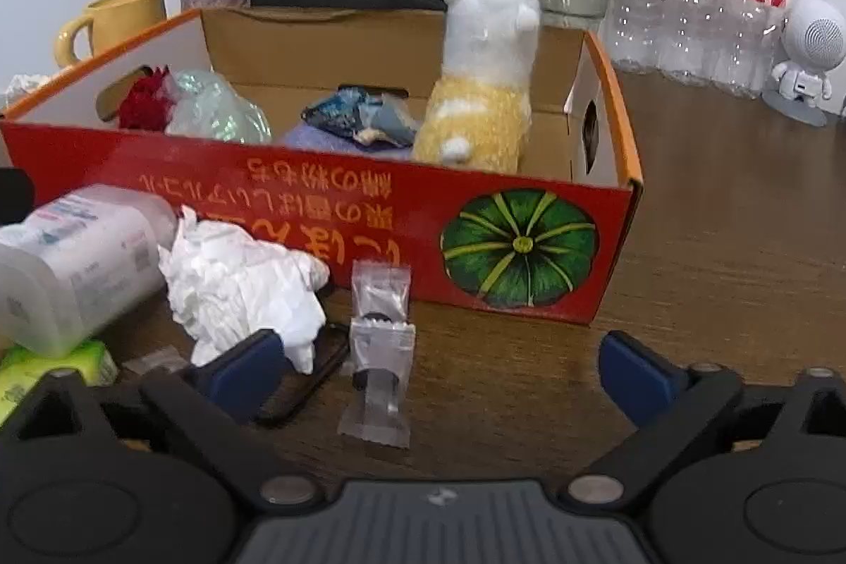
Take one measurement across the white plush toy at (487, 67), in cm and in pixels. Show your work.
Real span ≈ 4.9 cm
Edges: (442, 60), (530, 74)
Span in the image = √((530 − 442)² + (74 − 60)²) = 89 px
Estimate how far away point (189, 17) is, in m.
0.389
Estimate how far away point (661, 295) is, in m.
0.240
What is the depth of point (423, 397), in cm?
18.8
